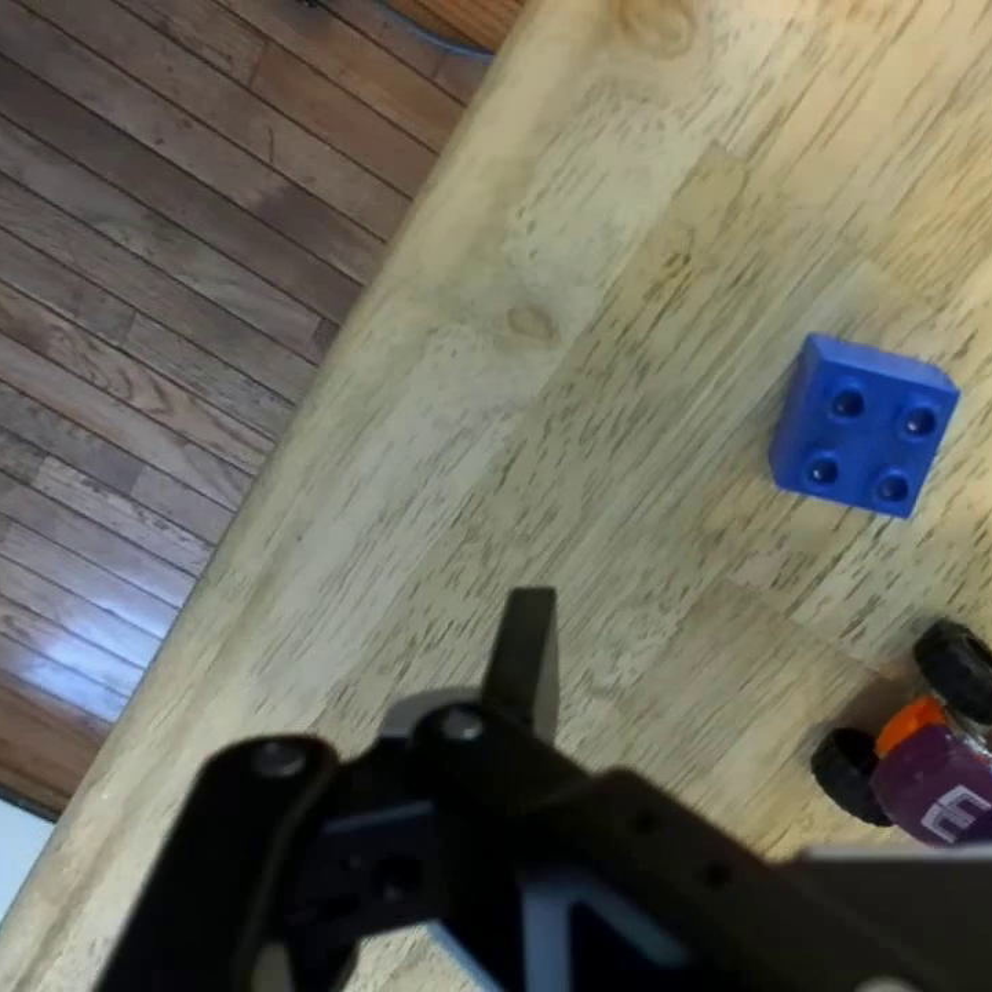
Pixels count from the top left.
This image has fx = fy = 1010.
Edge to edge, the blue block at (872, 397) spans 34 millimeters.
The camera sees the blue block at (872, 397) at a depth of 215 millimeters.
